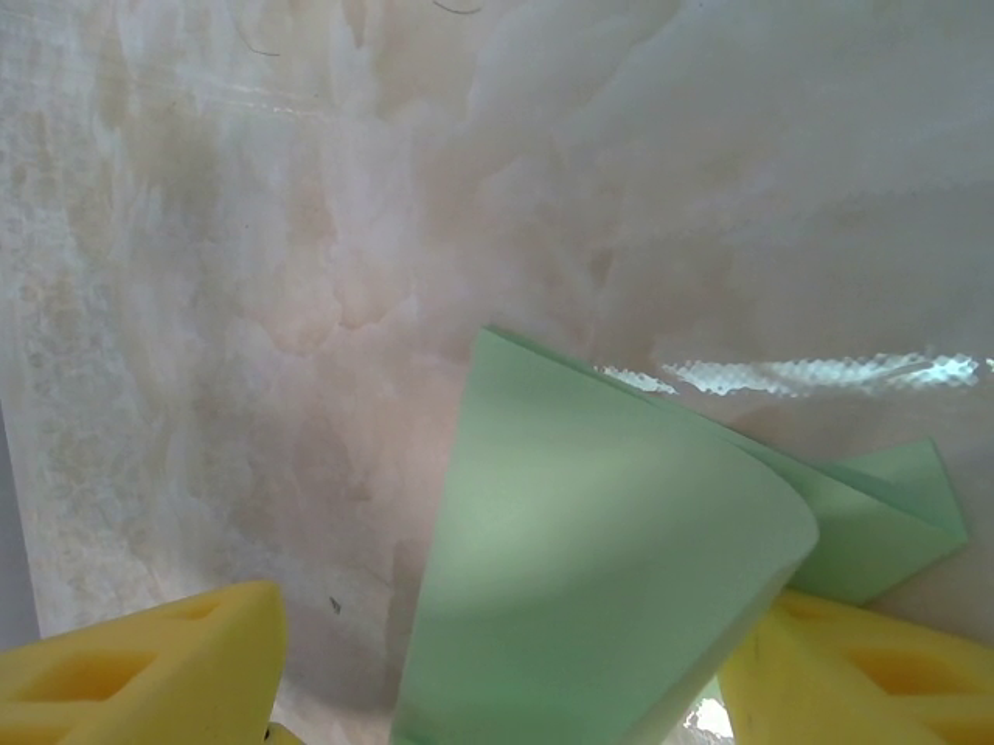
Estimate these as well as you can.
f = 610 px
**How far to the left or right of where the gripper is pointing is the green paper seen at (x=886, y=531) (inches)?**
right by 1.9

